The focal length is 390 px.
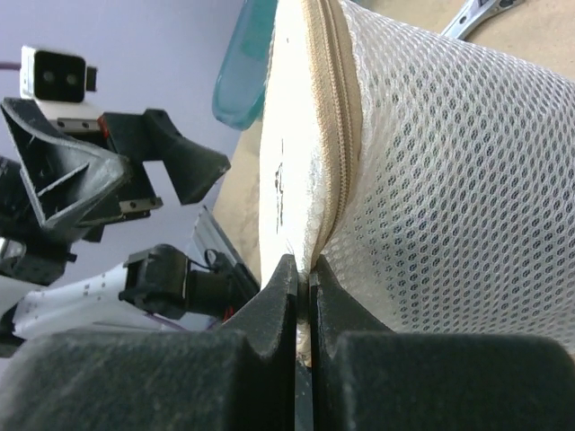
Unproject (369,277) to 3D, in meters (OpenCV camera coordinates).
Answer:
(0.029, 0.022, 0.136)

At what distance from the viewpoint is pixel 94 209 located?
305 millimetres

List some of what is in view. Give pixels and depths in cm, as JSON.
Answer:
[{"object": "tan zipper", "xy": [335, 117], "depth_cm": 10.9}]

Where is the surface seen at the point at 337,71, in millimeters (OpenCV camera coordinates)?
(14, -41, 111)

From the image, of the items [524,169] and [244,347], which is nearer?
[244,347]

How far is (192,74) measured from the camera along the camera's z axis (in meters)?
0.752

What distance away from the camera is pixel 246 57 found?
68.7cm

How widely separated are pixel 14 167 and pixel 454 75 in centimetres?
36.3

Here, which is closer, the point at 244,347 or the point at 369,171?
the point at 244,347

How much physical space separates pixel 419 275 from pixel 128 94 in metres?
0.717

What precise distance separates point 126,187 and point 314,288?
0.957 ft

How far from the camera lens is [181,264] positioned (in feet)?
1.763

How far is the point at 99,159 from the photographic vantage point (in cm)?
25.5

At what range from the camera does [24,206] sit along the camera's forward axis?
0.353 metres

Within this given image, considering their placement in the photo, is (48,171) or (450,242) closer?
(450,242)

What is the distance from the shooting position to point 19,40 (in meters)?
0.640

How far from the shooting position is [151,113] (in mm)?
381

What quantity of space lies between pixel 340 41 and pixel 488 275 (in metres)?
0.097
